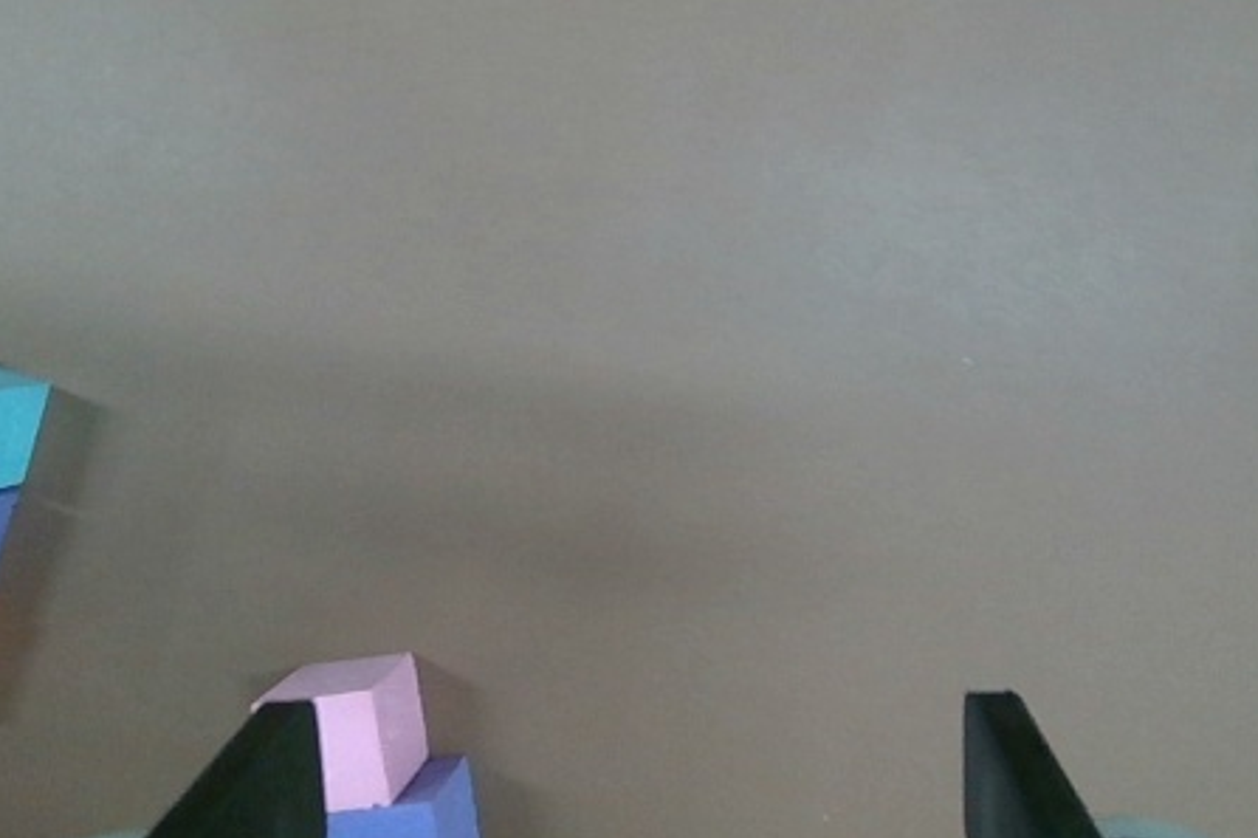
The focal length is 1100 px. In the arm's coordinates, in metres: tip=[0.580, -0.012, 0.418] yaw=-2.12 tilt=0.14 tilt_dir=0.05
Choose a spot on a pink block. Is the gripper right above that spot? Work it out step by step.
Pink block: pixel (368, 701)
Spot straight below the gripper: (753, 423)
Offset right in the picture ~ -0.189 m
Offset up in the picture ~ -0.130 m
Picture right, in the arm's axes = (cos(yaw), sin(yaw)) = (cos(-2.12), sin(-2.12)) = (-0.522, -0.853)
Picture up, in the arm's axes = (-sin(yaw), cos(yaw)) = (0.853, -0.522)
Move = offset right * picture right + offset up * picture up = -0.189 * (-0.522, -0.853) + (-0.130) * (0.853, -0.522) = (-0.012, 0.229) m
Target = tip + move = (0.580, -0.012) + (-0.012, 0.229) = (0.568, 0.217) m
Length of the move = sqrt((-0.012)**2 + 0.229**2) = 0.229 m
Lined up (within 0.02 m)? 0.229 >= 0.02, so no
